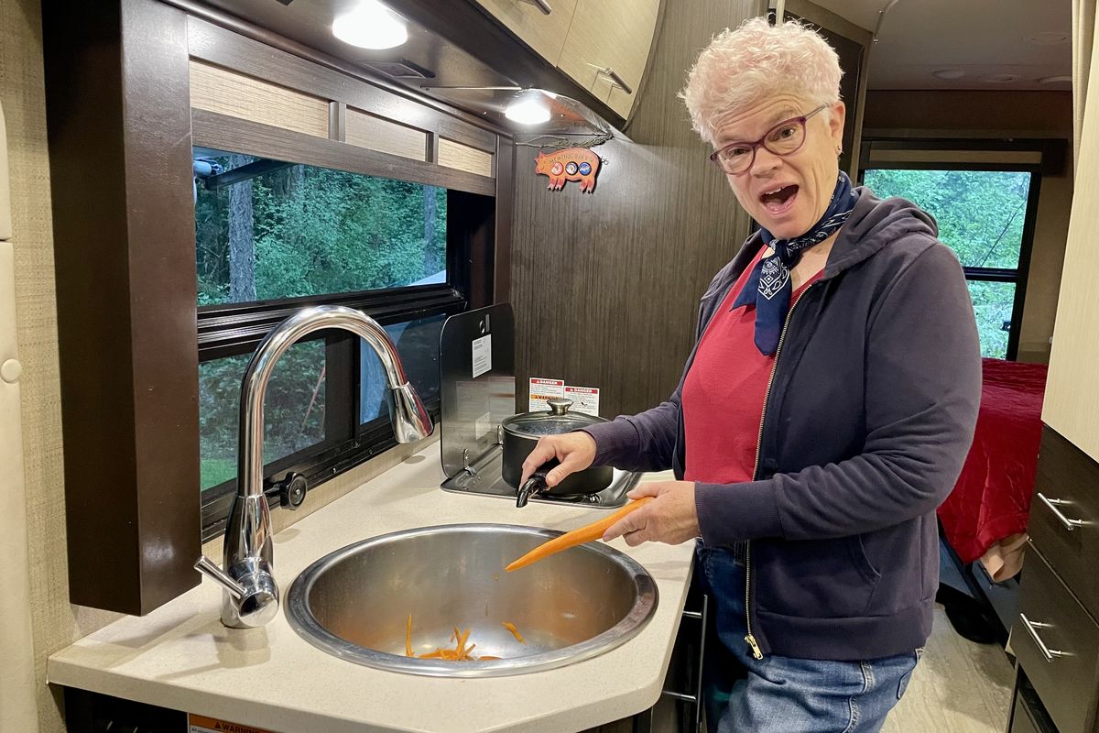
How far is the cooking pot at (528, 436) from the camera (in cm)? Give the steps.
Endpoints: (501, 468), (612, 468)
True span ≈ 23.8 cm
Apparent span = 612 − 501 = 111 px
Focal length ≈ 810 px
Distance = focal length × true span / apparent span = 810 × 23.8 / 111 = 173.7 cm
